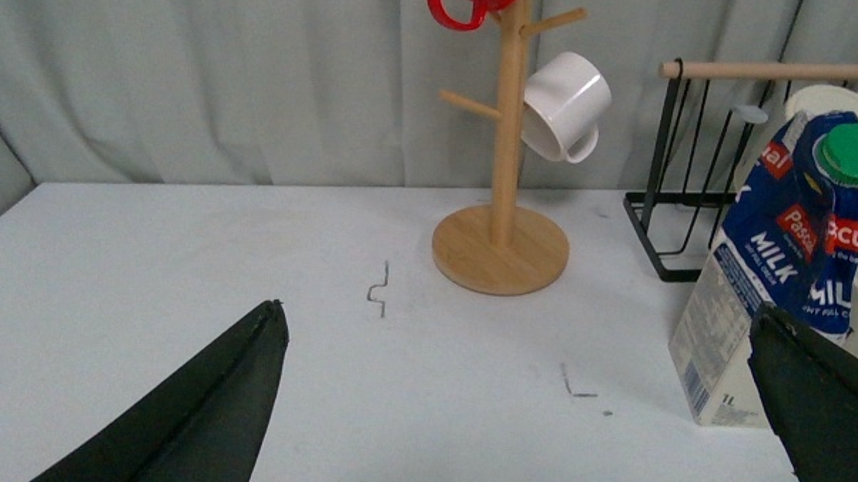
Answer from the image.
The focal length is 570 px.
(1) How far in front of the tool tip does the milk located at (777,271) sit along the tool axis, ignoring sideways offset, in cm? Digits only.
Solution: 18.5
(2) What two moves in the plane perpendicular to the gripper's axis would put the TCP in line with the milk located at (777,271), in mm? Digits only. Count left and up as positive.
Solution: [-181, -140]
